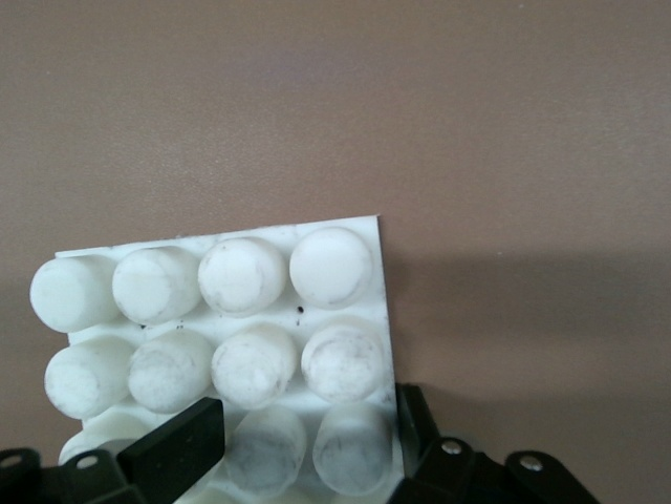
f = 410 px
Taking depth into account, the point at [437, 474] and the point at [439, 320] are 6 centimetres apart.
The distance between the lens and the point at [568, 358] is 14 centimetres.
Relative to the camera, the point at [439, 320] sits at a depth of 15 centimetres.
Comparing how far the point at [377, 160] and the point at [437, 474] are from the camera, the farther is the point at [377, 160].
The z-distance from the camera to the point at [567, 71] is 14 centimetres.
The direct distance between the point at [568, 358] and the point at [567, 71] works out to 10 centimetres.
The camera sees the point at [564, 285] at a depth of 14 centimetres.
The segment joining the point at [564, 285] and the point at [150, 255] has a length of 15 centimetres.
